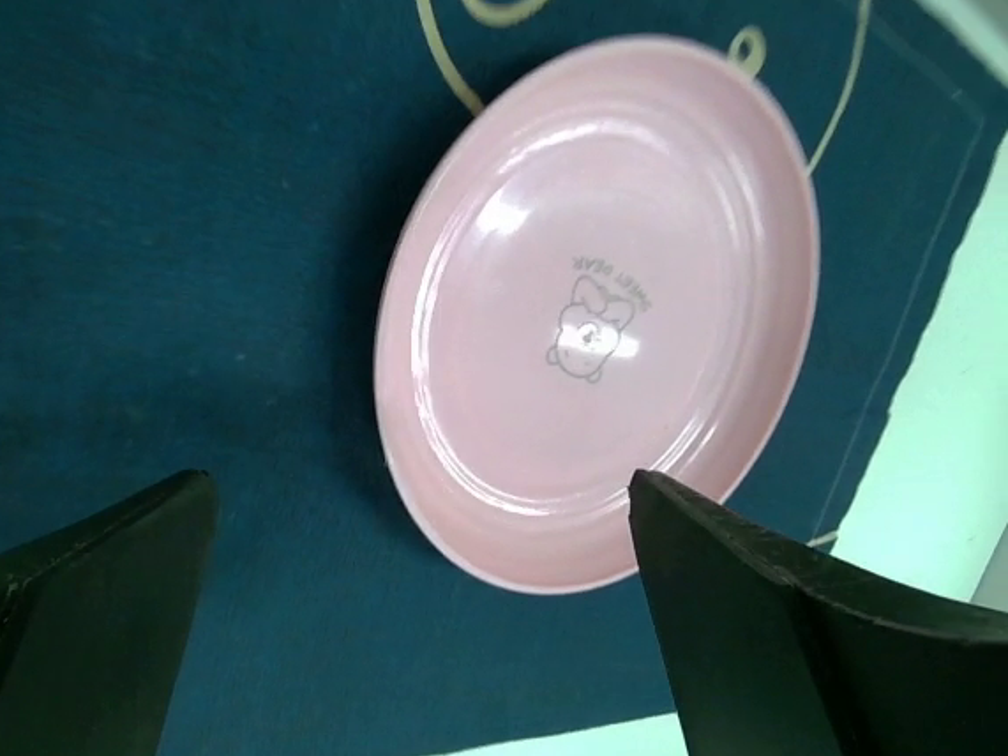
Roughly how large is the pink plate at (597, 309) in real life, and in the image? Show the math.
Actual size ≈ 19.4 cm
Edge pixels: (489, 581), (702, 48)
Size in pixels = √((702 − 489)² + (581 − 48)²) = 574 px
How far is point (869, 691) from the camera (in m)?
0.066
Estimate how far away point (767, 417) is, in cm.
29.8
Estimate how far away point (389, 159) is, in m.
0.210
